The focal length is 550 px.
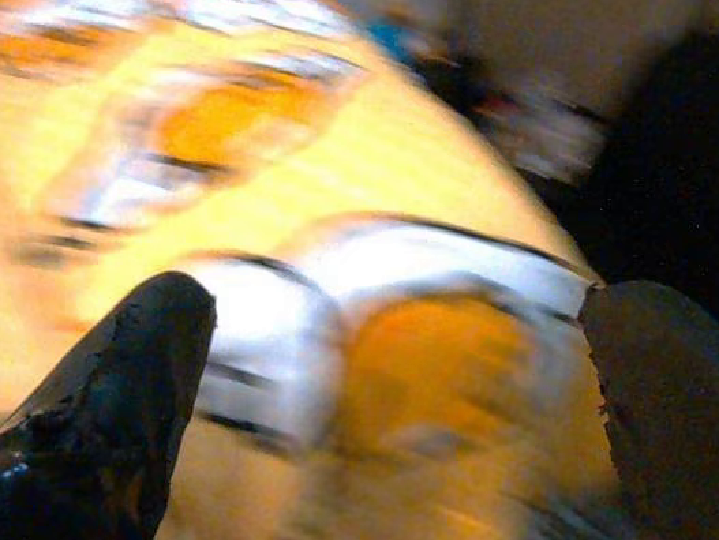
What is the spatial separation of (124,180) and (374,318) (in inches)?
6.10

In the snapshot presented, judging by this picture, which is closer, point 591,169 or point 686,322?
point 686,322

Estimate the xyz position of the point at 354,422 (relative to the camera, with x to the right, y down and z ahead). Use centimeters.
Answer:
(-0.3, 7.3, 26.7)

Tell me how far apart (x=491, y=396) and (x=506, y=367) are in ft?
0.06

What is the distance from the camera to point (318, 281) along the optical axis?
25.1 centimetres

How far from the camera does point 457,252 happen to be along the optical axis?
26.9cm

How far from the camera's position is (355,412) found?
266 millimetres

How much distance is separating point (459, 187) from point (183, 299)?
8.92 inches

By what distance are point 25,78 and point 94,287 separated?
246mm

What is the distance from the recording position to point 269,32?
0.46 m

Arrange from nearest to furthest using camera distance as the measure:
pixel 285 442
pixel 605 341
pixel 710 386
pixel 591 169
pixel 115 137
pixel 710 386 → pixel 605 341 → pixel 285 442 → pixel 115 137 → pixel 591 169

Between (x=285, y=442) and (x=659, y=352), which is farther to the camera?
(x=285, y=442)

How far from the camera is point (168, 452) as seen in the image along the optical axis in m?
0.08

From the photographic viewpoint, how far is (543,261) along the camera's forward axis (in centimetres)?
28.5

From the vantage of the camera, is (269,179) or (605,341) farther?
(269,179)

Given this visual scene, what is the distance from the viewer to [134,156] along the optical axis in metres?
0.31

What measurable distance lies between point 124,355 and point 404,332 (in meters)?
0.20

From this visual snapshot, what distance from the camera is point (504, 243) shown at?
10.94 inches

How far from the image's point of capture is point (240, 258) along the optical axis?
0.25 metres

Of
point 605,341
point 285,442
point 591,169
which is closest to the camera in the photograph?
point 605,341

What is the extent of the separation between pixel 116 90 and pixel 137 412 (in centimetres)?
36.8

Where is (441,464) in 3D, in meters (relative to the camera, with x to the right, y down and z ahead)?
(0.042, 0.100, 0.288)

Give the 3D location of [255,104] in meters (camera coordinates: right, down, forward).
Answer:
(-0.067, -0.107, 0.355)
